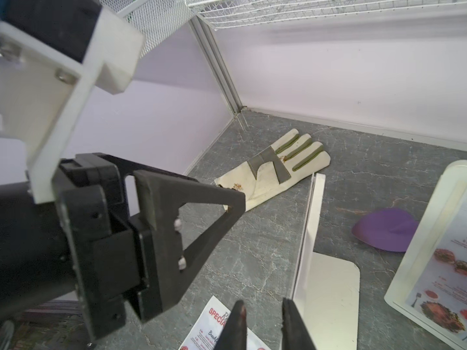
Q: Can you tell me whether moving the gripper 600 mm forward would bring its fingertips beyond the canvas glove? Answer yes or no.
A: yes
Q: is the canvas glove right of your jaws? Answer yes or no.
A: yes
